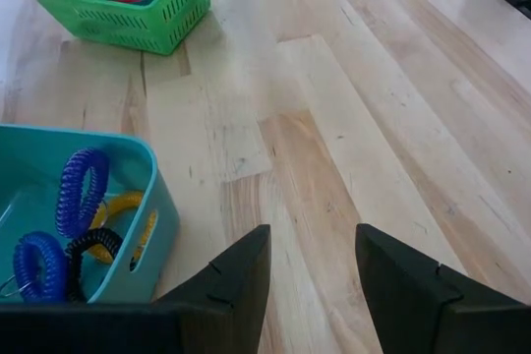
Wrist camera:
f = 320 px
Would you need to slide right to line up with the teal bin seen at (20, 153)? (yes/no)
No

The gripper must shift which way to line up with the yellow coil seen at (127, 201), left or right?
Pretty sure it's left.

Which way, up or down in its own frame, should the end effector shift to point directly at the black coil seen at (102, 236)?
For pointing at the black coil seen at (102, 236), the required vertical shift in the gripper's frame is down.

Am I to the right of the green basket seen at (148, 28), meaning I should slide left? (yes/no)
Yes

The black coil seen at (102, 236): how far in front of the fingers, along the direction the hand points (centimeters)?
Around 6.4 centimeters forward.

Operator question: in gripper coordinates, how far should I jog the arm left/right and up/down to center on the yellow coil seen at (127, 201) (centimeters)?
The alignment correction needed for the yellow coil seen at (127, 201) in the gripper frame is 11.8 centimeters to the left and 3.1 centimeters down.

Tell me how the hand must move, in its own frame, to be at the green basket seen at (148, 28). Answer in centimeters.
Go 13.2 centimeters to the left, 8.7 centimeters up and 21.1 centimeters forward.

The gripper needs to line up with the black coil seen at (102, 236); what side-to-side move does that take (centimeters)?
Best guess: 11.7 centimeters to the left.

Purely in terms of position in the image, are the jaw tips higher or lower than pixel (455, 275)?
In the image, the jaw tips appear higher than pixel (455, 275).

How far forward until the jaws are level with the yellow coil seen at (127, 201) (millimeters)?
It's 100 millimeters.

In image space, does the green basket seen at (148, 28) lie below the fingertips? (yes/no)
No.

